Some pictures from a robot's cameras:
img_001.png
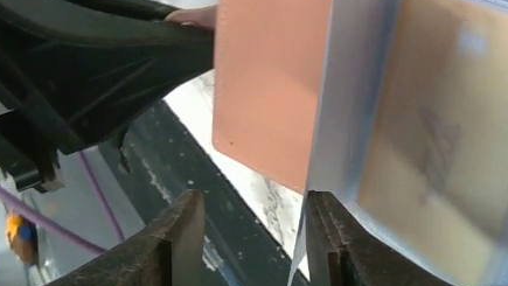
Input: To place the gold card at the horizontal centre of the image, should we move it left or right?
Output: left
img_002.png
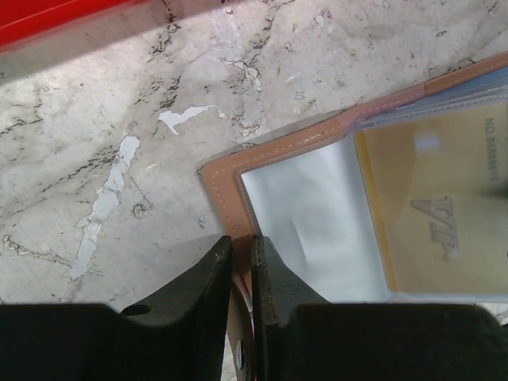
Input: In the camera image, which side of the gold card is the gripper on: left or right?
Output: left
